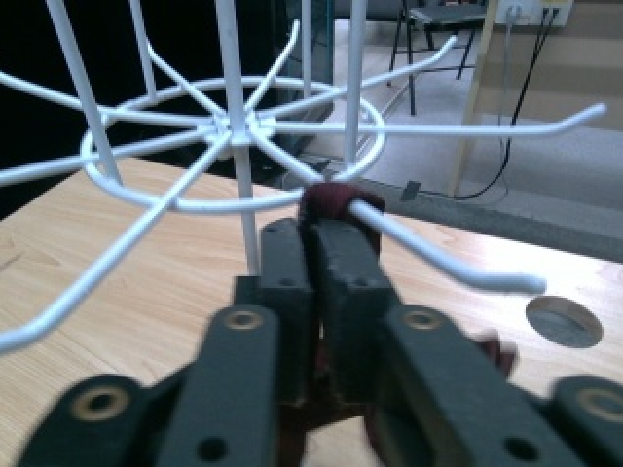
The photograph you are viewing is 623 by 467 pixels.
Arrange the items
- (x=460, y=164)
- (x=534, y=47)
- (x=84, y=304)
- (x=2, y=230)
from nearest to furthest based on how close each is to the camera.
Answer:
(x=84, y=304) → (x=2, y=230) → (x=534, y=47) → (x=460, y=164)

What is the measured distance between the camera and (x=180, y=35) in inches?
47.62

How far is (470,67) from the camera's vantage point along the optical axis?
2638mm

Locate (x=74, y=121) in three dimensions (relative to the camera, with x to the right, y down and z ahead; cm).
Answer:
(-58.7, -27.8, 99.8)

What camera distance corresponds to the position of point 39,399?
0.280m

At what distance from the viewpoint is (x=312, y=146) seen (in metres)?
2.007

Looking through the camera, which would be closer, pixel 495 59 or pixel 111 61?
pixel 111 61

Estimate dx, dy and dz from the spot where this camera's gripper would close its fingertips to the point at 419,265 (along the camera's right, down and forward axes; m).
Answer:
(0.094, 0.021, 0.264)

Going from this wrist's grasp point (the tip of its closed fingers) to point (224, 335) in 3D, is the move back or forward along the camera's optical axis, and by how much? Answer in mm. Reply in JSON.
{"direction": "back", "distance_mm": 48}

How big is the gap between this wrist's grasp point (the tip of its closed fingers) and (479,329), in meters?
0.255

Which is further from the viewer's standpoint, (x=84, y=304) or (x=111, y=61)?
(x=111, y=61)

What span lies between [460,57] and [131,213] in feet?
8.928

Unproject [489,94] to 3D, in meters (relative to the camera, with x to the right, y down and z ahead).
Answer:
(0.545, -0.430, 1.354)

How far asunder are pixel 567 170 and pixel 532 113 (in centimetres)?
56.4

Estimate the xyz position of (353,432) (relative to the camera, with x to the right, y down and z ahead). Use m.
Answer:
(0.025, 0.123, 0.264)

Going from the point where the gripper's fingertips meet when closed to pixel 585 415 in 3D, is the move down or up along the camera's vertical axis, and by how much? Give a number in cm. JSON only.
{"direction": "down", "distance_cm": 1.7}

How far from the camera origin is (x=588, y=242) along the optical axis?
1.439 m

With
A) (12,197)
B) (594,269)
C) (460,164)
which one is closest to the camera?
(594,269)

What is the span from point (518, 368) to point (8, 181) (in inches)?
12.27

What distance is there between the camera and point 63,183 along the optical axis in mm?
506

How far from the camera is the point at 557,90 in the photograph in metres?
1.272

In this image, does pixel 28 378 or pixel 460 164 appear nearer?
pixel 28 378

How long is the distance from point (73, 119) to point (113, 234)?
2.427 ft

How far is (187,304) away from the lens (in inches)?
13.61

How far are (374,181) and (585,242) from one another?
736 millimetres

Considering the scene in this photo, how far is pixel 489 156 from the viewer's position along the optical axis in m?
1.857

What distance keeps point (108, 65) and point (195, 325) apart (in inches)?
38.40
